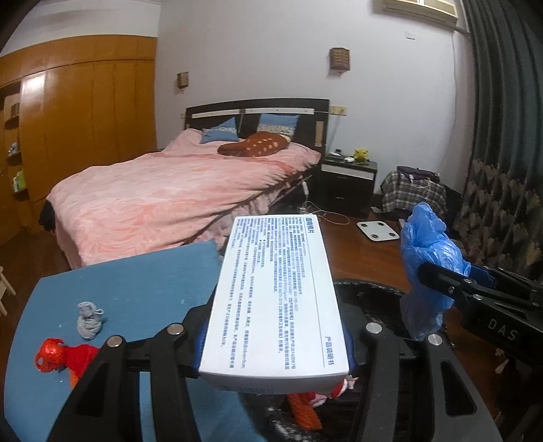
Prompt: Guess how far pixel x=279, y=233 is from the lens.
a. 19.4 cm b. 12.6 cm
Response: b. 12.6 cm

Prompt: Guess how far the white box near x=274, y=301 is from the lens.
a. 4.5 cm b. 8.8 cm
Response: b. 8.8 cm

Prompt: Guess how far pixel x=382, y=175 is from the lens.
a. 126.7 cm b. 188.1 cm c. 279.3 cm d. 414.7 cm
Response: b. 188.1 cm

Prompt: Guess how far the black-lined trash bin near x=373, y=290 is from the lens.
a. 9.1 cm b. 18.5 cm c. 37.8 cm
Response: c. 37.8 cm

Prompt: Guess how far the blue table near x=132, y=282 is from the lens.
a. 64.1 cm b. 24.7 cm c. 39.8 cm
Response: c. 39.8 cm

